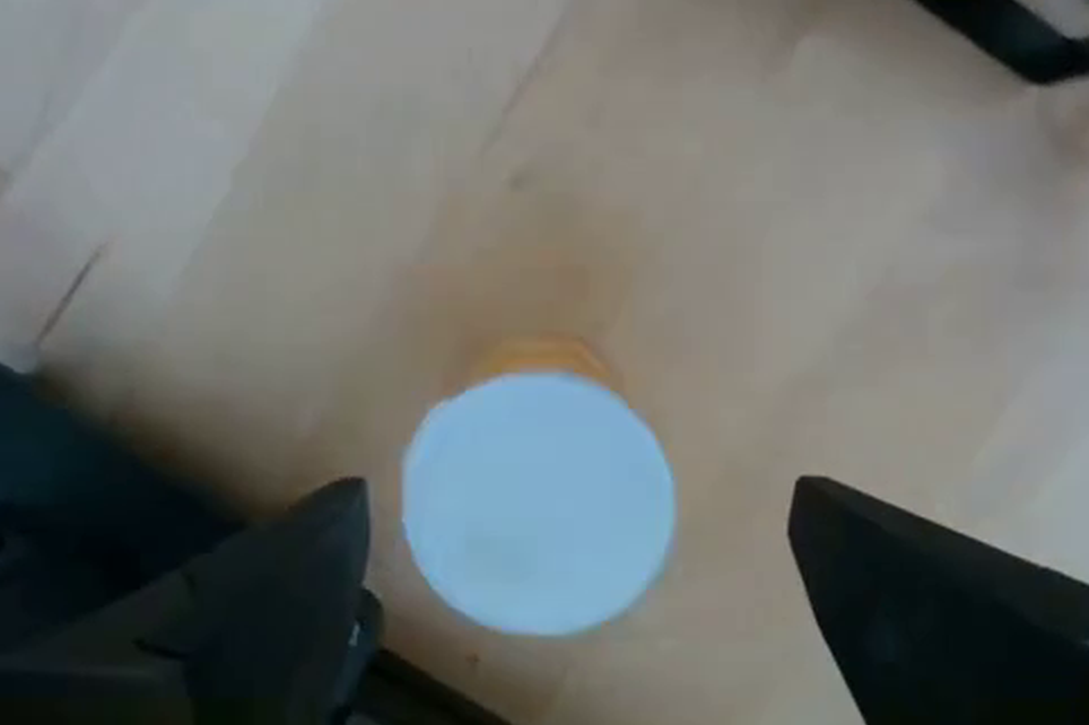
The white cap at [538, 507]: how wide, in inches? I'd say 1.7 inches.
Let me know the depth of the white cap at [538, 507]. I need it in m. Approximately 0.117 meters.
